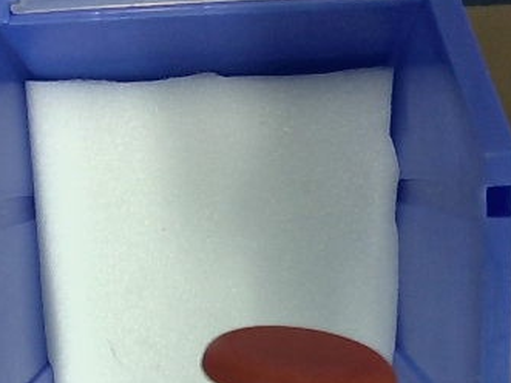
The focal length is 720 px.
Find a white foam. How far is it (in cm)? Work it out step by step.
Pixel: (210, 206)
Opposite edges: (49, 329), (395, 306)
Size in the image = √((395 - 49)² + (329 - 306)²) = 347 px
True size ≈ 16.9 cm
Depth = focal length × true size / size in the image = 720 × 16.9 / 347 = 35.1 cm
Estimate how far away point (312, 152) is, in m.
0.336
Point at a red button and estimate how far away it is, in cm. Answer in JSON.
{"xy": [292, 377], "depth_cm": 12.5}
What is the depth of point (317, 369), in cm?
12.8
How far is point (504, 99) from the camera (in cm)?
36.1
